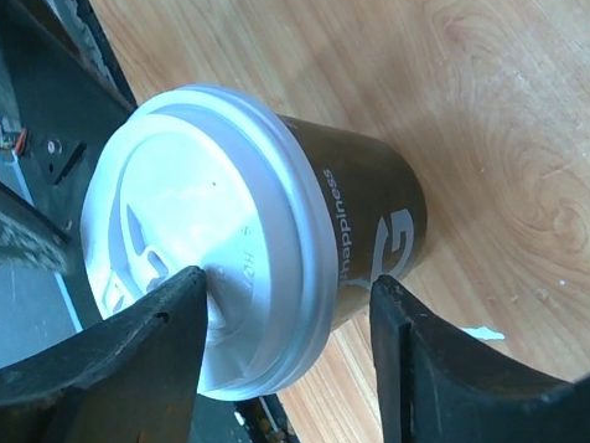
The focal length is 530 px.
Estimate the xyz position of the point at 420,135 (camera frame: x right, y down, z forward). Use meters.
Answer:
(0.050, -0.034, 0.208)

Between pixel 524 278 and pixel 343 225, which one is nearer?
pixel 343 225

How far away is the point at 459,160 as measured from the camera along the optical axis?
19.9 cm

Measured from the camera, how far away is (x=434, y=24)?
0.656ft

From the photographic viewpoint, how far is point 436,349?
88mm

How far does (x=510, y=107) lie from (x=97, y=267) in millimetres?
149

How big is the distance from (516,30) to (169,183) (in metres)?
0.129

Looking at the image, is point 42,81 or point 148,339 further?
point 42,81

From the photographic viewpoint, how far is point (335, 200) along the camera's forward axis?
143 mm

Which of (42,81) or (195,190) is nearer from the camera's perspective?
(195,190)

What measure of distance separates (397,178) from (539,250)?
5.6 cm

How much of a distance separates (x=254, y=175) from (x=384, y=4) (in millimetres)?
125

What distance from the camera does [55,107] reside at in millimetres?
200

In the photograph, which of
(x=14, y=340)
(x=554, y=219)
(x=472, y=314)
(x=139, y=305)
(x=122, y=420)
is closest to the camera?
(x=122, y=420)

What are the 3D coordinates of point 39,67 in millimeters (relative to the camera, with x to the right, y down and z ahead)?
(-91, -55, 190)

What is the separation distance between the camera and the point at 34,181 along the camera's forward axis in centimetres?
41.7

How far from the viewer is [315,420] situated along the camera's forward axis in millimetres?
259

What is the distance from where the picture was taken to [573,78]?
171 millimetres

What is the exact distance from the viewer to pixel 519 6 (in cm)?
17.9

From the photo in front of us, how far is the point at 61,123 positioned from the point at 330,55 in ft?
0.374

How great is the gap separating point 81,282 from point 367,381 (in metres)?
0.240

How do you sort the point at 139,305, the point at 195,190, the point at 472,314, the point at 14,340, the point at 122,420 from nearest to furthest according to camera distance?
1. the point at 122,420
2. the point at 139,305
3. the point at 195,190
4. the point at 472,314
5. the point at 14,340

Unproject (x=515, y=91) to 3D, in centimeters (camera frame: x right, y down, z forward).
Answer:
(7.7, -4.6, 18.3)
